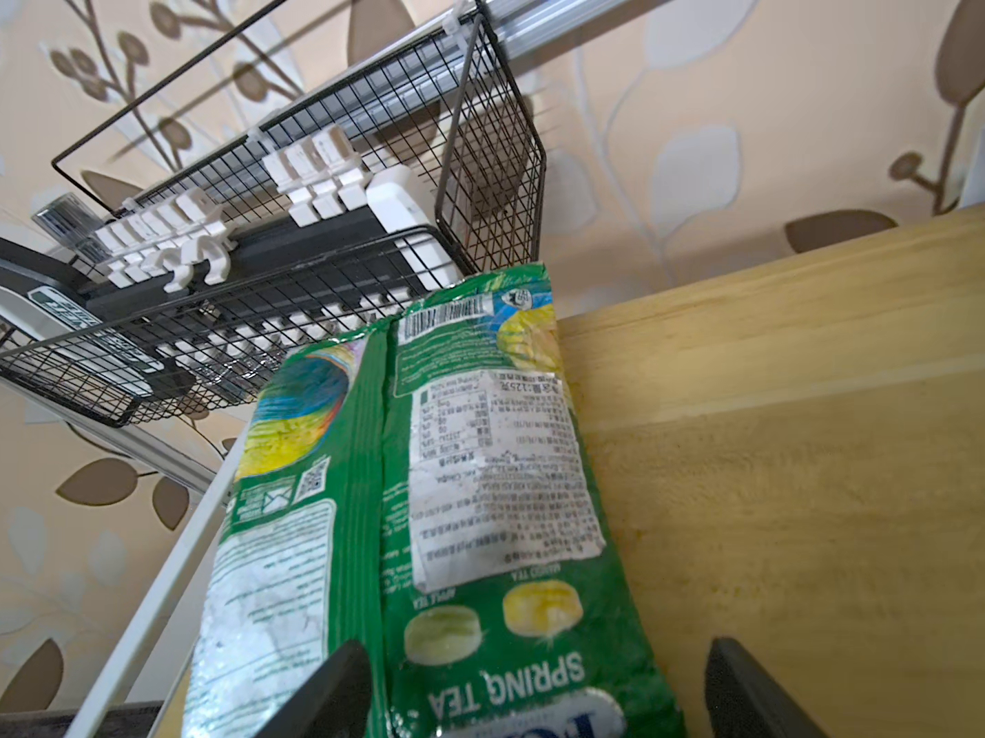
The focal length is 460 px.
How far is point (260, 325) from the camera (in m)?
0.27
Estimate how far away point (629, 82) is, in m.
0.29
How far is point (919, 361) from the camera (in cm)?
12.5
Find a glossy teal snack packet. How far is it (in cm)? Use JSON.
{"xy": [534, 712], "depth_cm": 9.2}
